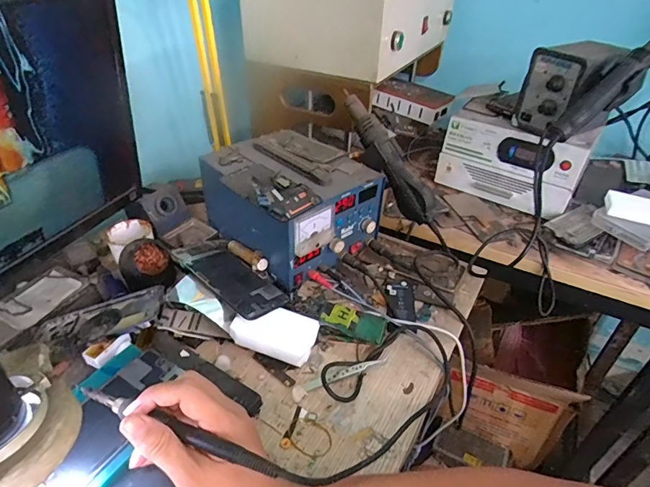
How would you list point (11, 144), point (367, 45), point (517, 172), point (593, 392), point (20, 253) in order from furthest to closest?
point (593, 392), point (517, 172), point (367, 45), point (20, 253), point (11, 144)

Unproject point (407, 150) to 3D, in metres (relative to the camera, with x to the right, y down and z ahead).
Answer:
(0.197, -0.221, 0.981)

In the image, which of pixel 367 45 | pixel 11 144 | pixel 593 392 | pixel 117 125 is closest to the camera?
pixel 11 144

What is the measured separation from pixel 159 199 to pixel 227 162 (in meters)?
0.14

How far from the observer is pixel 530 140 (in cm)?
70.1

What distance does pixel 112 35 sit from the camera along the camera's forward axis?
1.667 ft

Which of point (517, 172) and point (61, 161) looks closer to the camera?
point (61, 161)

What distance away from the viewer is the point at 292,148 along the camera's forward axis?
0.65 metres

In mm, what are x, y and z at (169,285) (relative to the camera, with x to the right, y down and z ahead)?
(-224, 61, 593)

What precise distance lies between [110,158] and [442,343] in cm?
51.8

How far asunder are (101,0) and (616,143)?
0.97 m

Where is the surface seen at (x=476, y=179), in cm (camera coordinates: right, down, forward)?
(29.7, -12.5, 80.6)

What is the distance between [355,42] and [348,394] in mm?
552

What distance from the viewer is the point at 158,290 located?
522 millimetres

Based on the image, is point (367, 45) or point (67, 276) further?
point (367, 45)

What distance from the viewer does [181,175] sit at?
0.89 metres

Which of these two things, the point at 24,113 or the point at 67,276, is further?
the point at 67,276

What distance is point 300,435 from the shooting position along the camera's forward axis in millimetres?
429

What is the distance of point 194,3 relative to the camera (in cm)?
63.1

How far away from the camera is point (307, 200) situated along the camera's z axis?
1.696 ft

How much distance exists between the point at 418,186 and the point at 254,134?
44.0cm

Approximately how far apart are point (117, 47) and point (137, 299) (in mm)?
320

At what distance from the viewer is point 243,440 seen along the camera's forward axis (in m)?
0.32
